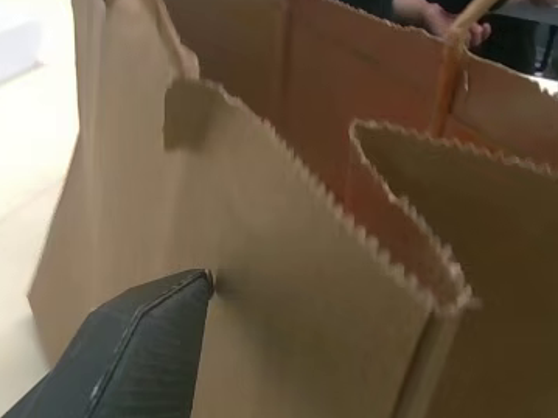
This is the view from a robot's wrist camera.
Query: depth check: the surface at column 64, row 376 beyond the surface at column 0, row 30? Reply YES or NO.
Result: NO
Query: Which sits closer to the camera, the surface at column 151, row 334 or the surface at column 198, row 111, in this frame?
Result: surface at column 151, row 334
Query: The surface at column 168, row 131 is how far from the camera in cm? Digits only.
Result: 11.8
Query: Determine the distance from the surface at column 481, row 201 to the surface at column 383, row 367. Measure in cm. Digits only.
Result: 2.8
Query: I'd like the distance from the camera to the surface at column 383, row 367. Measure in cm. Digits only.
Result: 7.4
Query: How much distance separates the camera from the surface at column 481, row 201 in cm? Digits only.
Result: 8.5
